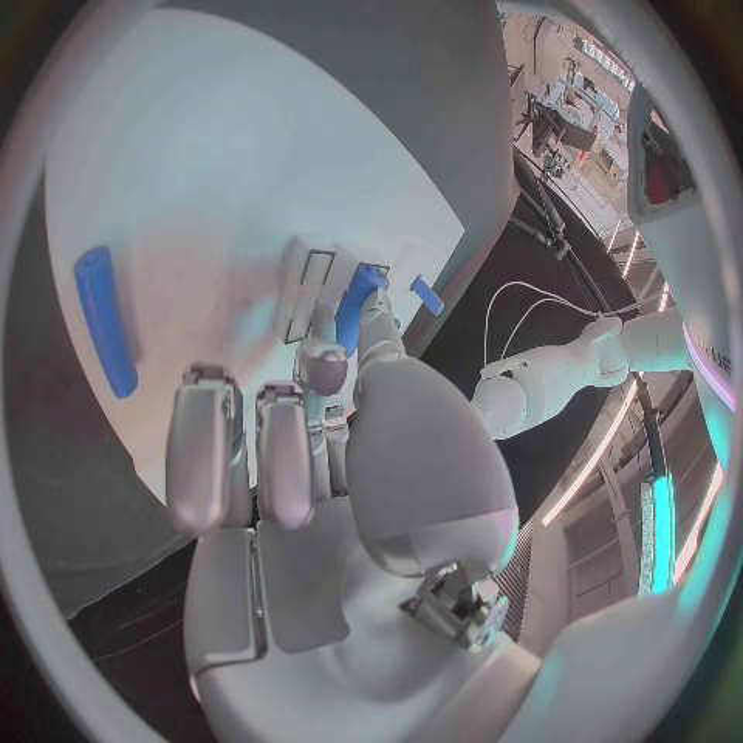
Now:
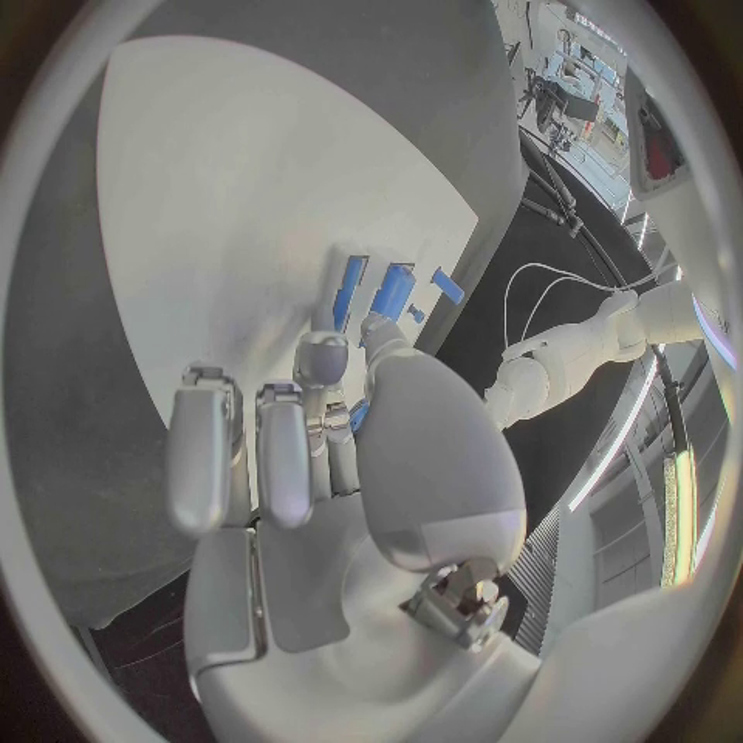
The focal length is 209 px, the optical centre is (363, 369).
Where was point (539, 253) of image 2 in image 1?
[524, 272]
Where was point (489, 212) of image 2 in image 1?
[477, 226]
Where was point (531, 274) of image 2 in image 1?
[515, 293]
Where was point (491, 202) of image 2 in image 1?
[479, 215]
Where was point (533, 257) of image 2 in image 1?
[517, 276]
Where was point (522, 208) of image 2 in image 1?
[510, 226]
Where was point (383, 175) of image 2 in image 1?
[359, 165]
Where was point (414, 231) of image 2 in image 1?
[392, 232]
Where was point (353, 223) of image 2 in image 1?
[321, 215]
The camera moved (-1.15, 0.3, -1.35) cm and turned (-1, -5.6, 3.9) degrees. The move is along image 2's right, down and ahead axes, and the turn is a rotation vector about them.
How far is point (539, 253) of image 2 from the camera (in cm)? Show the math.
In image 1: (524, 272)
Lens distortion: too large to triangulate
Estimated depth ≈ 50.5 cm
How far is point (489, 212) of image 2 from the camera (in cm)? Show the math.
In image 1: (477, 226)
Lens distortion: too large to triangulate
Estimated depth ≈ 30.1 cm
